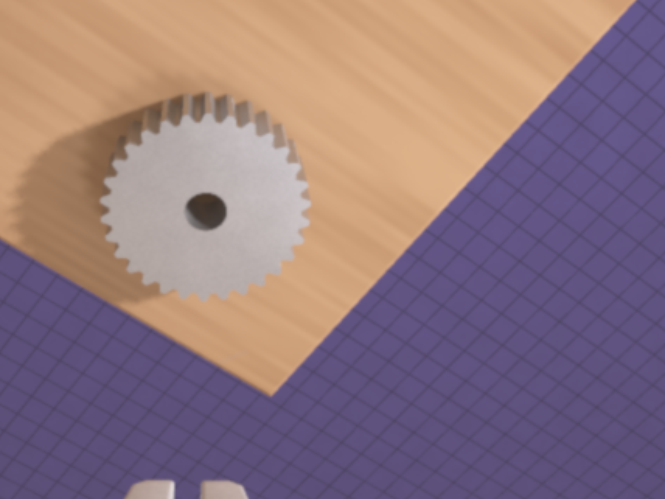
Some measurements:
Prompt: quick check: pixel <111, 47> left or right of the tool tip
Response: left

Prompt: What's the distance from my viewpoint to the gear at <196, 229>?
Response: roughly 8 inches

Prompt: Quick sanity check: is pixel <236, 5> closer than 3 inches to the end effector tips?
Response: no

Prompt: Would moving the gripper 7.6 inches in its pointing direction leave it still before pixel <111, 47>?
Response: no

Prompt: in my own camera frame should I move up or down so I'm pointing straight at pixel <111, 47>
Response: up

